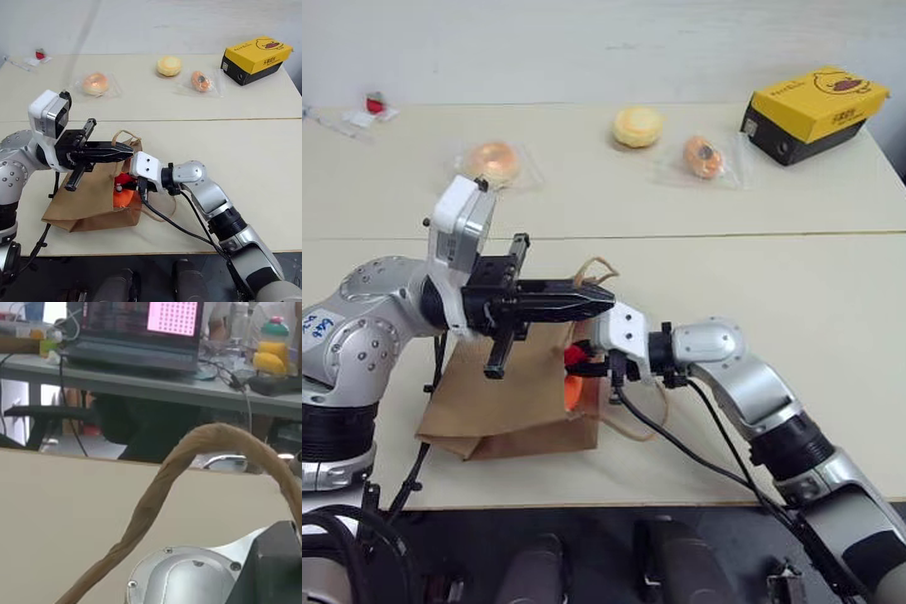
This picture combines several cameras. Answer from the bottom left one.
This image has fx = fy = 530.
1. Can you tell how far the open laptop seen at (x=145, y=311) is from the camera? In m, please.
Around 1.47 metres.
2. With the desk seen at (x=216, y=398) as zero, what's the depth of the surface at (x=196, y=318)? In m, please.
Around 0.21 metres.
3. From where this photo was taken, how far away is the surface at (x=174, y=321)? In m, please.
Around 1.46 metres.
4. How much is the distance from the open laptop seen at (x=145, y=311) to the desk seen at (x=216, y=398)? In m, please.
Around 0.38 metres.
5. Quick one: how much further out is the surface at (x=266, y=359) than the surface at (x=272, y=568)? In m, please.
Around 1.29 metres.
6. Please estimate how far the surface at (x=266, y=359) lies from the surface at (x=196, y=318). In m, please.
Around 0.23 metres.
